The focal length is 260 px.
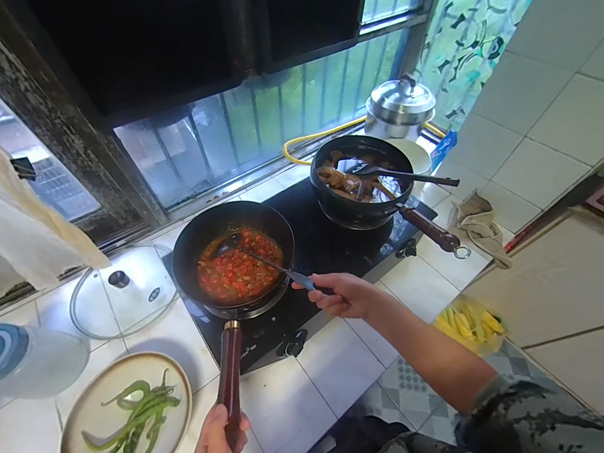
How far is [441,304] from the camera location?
0.685m

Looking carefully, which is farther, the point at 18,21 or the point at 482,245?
the point at 482,245

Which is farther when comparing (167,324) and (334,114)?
(334,114)

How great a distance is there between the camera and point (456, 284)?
709 millimetres

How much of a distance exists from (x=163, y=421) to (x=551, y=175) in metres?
1.053

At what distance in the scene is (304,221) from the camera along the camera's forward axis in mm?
731

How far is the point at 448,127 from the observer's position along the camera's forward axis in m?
1.050

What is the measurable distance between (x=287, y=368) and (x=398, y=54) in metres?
1.202

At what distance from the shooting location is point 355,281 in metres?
0.421

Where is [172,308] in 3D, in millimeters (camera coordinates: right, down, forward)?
(-326, 207, 652)

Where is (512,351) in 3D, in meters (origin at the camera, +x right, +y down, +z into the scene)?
(1.005, 0.597, 1.238)

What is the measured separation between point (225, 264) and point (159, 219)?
323mm

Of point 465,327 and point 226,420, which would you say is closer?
point 226,420

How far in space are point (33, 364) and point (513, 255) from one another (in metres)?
1.548

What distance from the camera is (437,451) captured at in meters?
0.334

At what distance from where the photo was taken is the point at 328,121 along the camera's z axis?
3.596 ft

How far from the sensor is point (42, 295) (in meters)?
0.664

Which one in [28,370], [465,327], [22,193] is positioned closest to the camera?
[22,193]

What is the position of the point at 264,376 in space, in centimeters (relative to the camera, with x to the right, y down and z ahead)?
(-8.4, 33.5, 57.9)

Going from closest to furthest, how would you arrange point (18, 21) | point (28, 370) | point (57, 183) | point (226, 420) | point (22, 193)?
point (226, 420) → point (18, 21) → point (22, 193) → point (28, 370) → point (57, 183)

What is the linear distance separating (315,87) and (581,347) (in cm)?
150.8

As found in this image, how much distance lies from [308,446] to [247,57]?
2.800ft

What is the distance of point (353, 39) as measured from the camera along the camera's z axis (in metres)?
0.752
